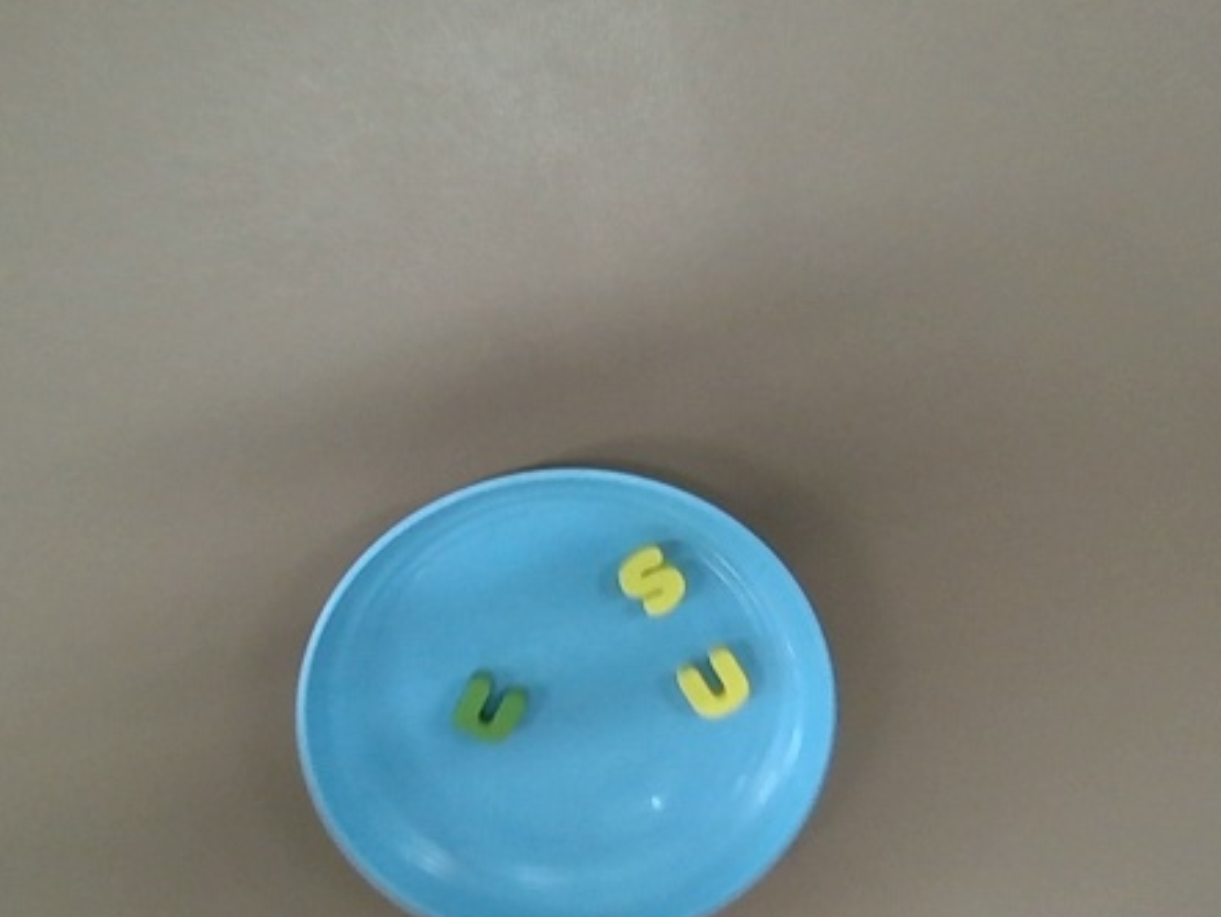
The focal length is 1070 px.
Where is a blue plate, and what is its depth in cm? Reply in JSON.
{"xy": [556, 802], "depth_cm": 42.3}
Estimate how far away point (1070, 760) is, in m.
0.437
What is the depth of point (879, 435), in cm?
38.7
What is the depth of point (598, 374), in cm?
37.4
